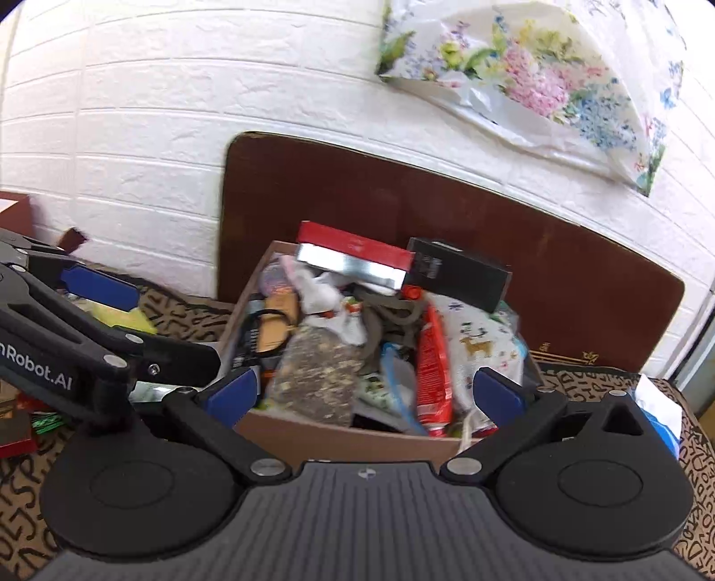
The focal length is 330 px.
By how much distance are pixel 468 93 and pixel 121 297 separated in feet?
1.327

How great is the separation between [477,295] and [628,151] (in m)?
0.320

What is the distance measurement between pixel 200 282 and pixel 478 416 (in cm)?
45.1

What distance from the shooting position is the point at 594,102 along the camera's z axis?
0.994 ft

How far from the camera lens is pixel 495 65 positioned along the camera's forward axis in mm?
310

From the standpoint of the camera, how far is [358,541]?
38mm

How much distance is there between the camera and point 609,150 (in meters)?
0.344

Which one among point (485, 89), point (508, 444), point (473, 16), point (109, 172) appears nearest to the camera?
point (508, 444)

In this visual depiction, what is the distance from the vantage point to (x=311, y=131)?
1.271 feet

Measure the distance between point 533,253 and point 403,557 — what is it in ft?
1.552

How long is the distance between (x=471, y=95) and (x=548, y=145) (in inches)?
4.73

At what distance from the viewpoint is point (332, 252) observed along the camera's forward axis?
29.1 centimetres

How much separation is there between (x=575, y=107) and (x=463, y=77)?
160 mm

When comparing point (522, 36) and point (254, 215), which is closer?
point (522, 36)

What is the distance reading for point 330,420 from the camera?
22.3 centimetres

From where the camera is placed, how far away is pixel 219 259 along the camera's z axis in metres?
0.457

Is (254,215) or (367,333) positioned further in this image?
(254,215)

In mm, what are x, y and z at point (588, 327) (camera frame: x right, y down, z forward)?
(390, 65, 493)

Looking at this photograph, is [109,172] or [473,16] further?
[109,172]

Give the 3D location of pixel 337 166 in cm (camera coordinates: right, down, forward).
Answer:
(-3.6, -15.3, 39.3)

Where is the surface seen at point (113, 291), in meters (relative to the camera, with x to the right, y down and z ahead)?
(-0.156, 0.000, 0.163)

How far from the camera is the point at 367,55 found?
13.31 inches

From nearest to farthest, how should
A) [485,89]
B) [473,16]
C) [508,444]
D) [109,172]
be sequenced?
1. [508,444]
2. [473,16]
3. [485,89]
4. [109,172]
